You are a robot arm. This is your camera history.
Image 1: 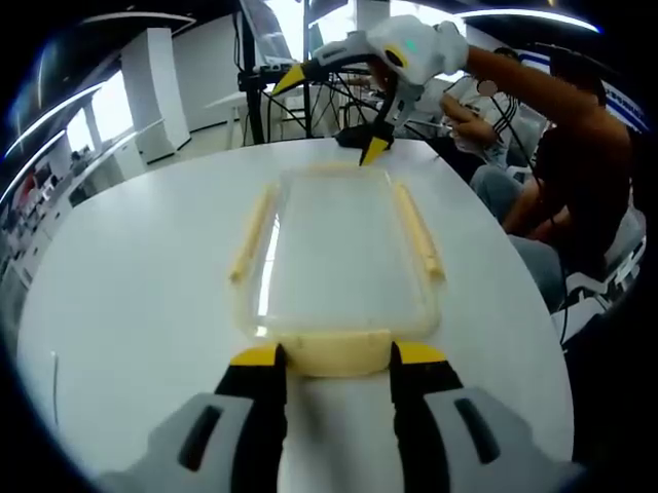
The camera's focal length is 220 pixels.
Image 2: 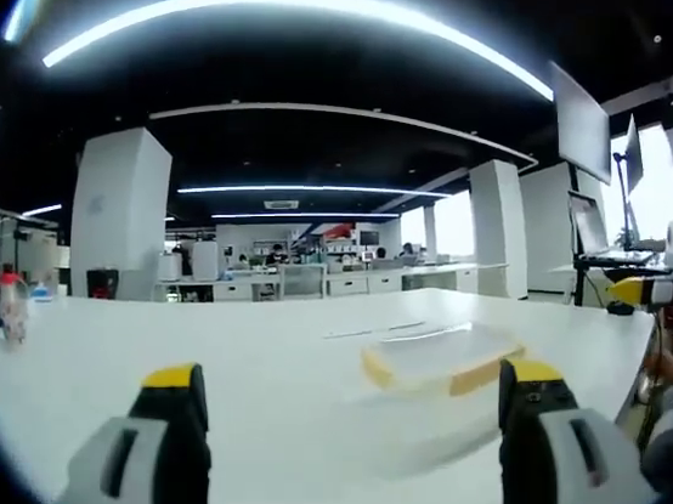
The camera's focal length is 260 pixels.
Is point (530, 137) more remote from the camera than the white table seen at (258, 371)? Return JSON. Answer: {"answer": true}
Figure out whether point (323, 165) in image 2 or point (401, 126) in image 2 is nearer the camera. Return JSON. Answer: {"answer": "point (401, 126) in image 2"}
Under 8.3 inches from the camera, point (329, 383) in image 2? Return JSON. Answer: {"answer": false}
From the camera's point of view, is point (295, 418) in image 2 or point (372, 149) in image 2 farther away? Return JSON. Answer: {"answer": "point (372, 149) in image 2"}
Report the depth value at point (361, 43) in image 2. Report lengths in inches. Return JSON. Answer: {"answer_in": 65.5}
